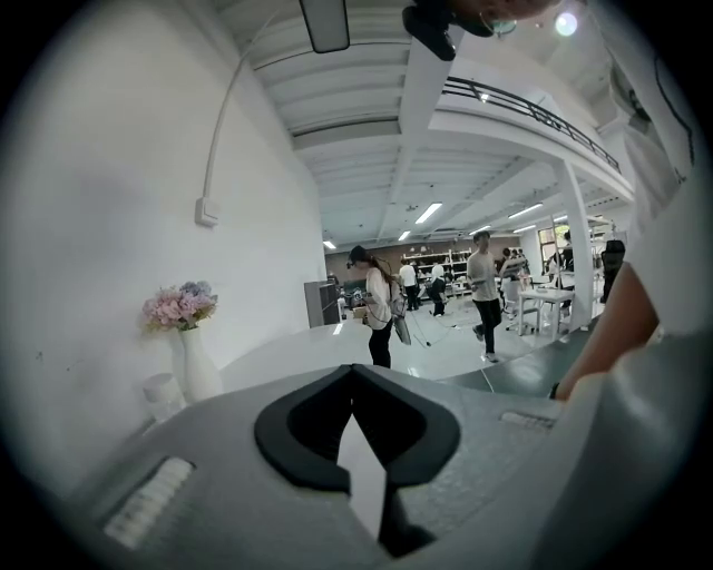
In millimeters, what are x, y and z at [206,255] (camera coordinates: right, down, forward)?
(-531, -99, 496)

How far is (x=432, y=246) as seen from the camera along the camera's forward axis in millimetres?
4466

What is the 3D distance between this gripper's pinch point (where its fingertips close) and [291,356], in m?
0.626

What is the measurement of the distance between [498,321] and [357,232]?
3.555m

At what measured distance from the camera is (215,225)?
521 mm

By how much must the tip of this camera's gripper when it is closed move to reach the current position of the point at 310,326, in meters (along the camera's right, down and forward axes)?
(-0.403, 0.352, 1.390)

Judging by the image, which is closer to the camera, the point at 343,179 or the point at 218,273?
the point at 218,273

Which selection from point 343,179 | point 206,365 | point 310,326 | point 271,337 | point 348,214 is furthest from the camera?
point 348,214

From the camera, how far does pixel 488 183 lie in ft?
8.148

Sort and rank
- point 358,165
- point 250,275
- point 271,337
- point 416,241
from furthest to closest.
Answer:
point 416,241
point 358,165
point 271,337
point 250,275

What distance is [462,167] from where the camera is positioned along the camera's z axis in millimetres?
2106

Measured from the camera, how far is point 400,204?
324.1 centimetres

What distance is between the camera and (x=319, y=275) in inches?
80.37

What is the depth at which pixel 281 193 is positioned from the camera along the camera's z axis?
1163 mm

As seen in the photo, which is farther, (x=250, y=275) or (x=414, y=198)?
(x=414, y=198)

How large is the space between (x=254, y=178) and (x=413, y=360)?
9.089 ft

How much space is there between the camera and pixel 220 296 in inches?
21.52

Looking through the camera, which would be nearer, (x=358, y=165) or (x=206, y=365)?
(x=206, y=365)

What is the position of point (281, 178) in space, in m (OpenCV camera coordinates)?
(-0.574, -0.835, 1.165)

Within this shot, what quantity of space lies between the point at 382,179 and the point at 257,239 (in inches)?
94.95

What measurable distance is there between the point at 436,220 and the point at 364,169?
269.9 centimetres

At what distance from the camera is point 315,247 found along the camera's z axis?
203.9 centimetres

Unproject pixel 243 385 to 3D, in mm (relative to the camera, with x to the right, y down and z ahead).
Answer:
(-326, 307, 404)

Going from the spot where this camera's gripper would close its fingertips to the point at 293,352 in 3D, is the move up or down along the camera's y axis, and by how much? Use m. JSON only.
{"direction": "down", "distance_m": 0.246}

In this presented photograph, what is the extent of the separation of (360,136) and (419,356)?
296.3 cm

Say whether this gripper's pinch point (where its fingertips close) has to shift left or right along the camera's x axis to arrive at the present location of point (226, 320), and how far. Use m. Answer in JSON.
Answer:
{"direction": "left", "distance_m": 0.503}

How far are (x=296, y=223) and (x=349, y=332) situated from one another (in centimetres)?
110.4
